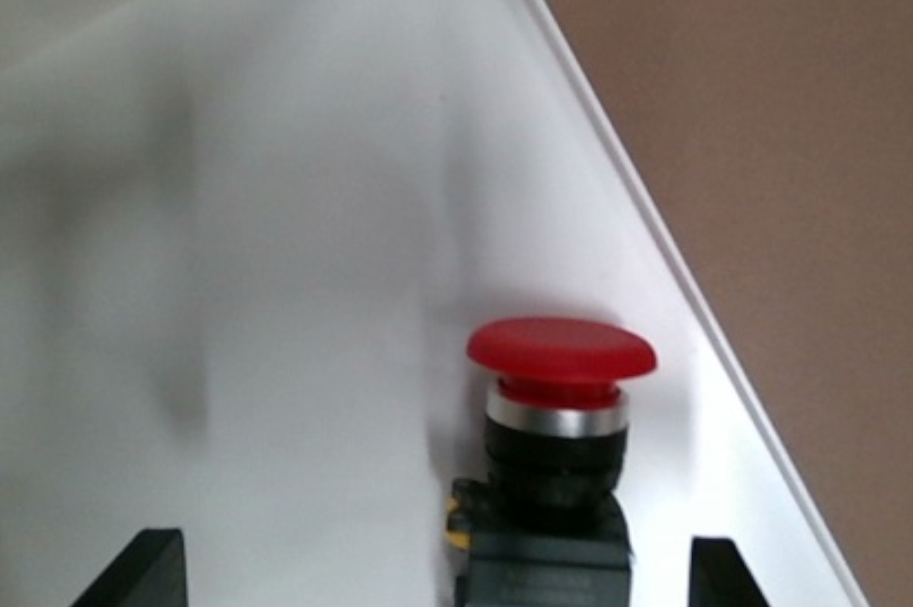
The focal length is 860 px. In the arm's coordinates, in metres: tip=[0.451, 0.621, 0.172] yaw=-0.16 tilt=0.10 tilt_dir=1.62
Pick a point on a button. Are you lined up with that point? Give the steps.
Button: at (550, 532)
Going straight down, the gripper lands at: (447, 544)
Offset right in the picture ≈ 0.020 m
Offset up in the picture ≈ 0.002 m
Picture right, in the arm's axes = (cos(yaw), sin(yaw)) = (cos(-0.16), sin(-0.16)) = (0.987, -0.159)
Picture up, in the arm's axes = (-sin(yaw), cos(yaw)) = (0.159, 0.987)
Move = offset right × picture right + offset up × picture up = 0.020 × (0.987, -0.159) + 0.002 × (0.159, 0.987) = (0.020, -0.001) m
Goal = tip + move = (0.451, 0.621) + (0.020, -0.001) = (0.471, 0.620) m
Distance to move = √(0.020² + (-0.001)²) = 0.02002 m
Lined up (within 0.02 m)? 0.02002 ≥ 0.02, so no
